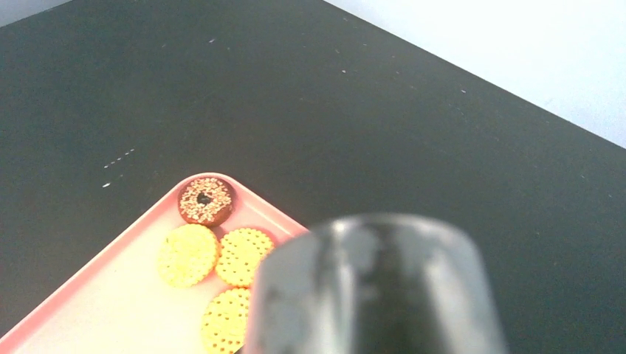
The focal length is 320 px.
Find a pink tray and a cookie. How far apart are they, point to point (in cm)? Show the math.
Pink tray: pixel (114, 313), depth ≈ 22.2 cm
Cookie: pixel (190, 247), depth ≈ 23.9 cm
Gap in the image plane ≈ 6.4 cm
Depth gap = 23.9 − 22.2 = 1.7 cm
Straight-line distance = √(gap in the image plane² + depth gap²) = √(6.4² + 1.7²) = 6.6 cm
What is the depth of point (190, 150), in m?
0.309
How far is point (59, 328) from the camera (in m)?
0.213
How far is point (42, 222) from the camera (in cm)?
25.5
